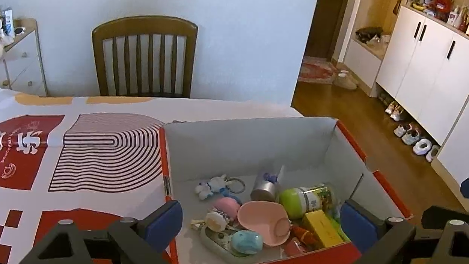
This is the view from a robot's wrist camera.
Order the teal pebble at (246, 242) and the pink shell at (263, 222) by distance to the camera: which is closest?
A. the pink shell
B. the teal pebble
Answer: B. the teal pebble
Tell me the distance from the camera to the green-capped jar at (308, 196).
A. 10.4 cm
B. 20.2 cm
C. 76.3 cm
D. 39.2 cm
Answer: D. 39.2 cm
What's the actual width across the teal pebble at (246, 242)?
A. 41.4 cm
B. 19.0 cm
C. 4.0 cm
D. 8.8 cm
Answer: C. 4.0 cm
How far would I have to move to get from the cloth at (39, 157) to the metal tin at (265, 189) in a straight line?
A. 61.1 cm
B. 18.3 cm
C. 40.9 cm
D. 27.4 cm
Answer: C. 40.9 cm
How far is the yellow pack at (323, 228) from me, looking through this camera?
A. 21.9 cm
B. 36.6 cm
Answer: B. 36.6 cm
